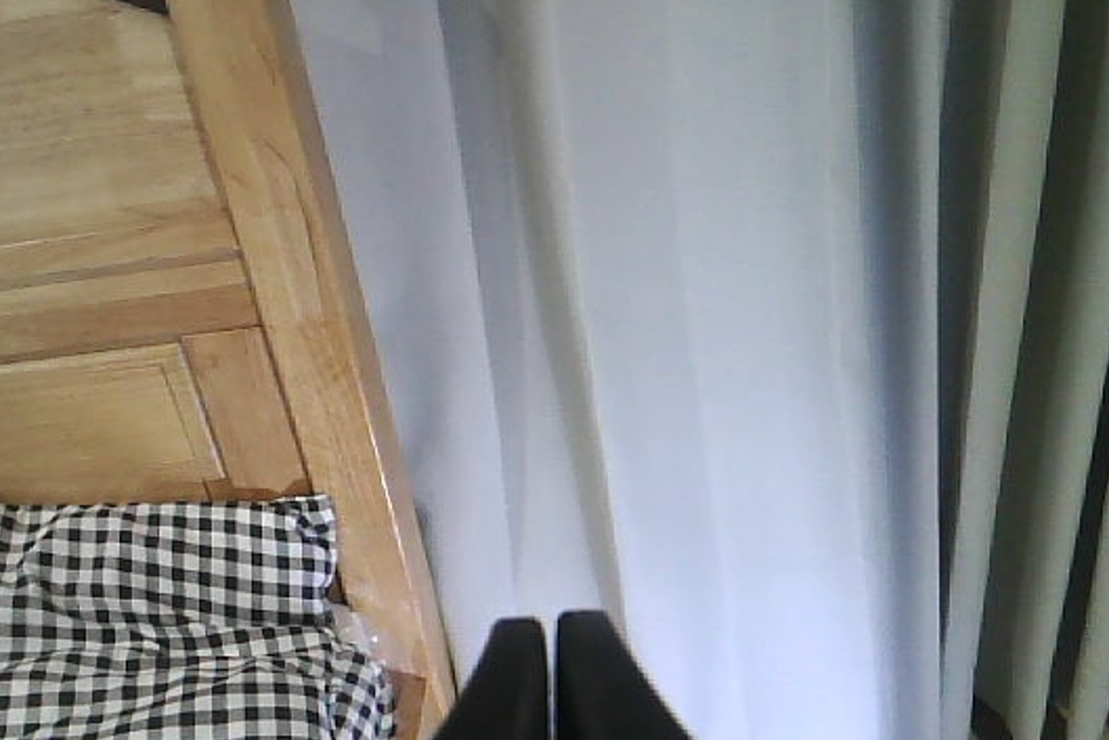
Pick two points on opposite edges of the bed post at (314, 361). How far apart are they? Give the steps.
Actual size ≈ 7.7 cm
Endpoints: (278, 371), (374, 347)
Size in the image = √((374 − 278)² + (371 − 347)²) = 99 px
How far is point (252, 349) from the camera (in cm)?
78.1
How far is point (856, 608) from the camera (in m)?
0.953
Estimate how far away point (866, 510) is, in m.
0.918
